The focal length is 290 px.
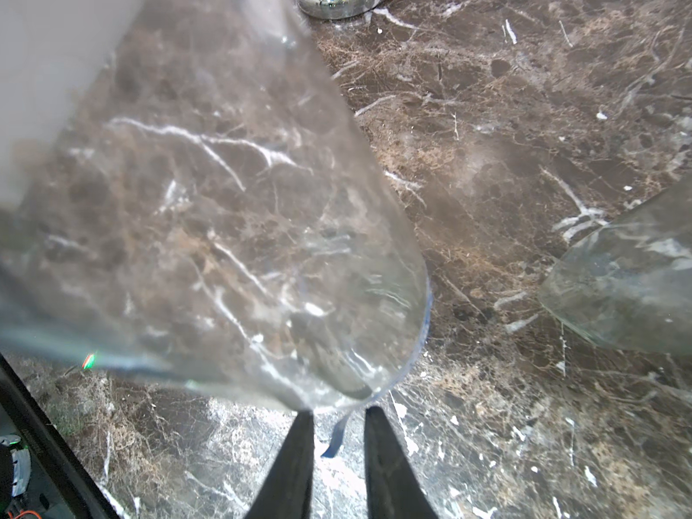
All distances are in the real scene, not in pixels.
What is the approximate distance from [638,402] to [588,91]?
21.1cm

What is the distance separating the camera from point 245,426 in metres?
0.238

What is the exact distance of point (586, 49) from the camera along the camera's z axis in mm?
239

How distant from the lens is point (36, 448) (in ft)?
0.895

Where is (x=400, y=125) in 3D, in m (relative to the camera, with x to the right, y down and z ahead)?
(0.049, -0.113, 0.264)

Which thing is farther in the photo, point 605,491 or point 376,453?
point 605,491

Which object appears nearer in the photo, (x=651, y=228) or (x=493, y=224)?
(x=651, y=228)

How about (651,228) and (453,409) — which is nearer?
(651,228)

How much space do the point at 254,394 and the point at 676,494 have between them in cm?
27.8

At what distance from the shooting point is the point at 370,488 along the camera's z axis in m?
0.086

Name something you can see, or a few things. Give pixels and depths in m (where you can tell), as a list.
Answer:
- clear bottle (218, 224)
- label strip (336, 433): 0.221 m

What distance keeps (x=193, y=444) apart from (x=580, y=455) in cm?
28.5

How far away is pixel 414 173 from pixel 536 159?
9.2 centimetres

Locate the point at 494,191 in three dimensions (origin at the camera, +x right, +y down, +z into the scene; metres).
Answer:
(0.117, -0.050, 0.232)

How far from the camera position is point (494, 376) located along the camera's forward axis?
20.5cm

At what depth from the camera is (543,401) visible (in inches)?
7.70

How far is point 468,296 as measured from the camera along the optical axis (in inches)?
8.66

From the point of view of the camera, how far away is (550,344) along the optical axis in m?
0.201
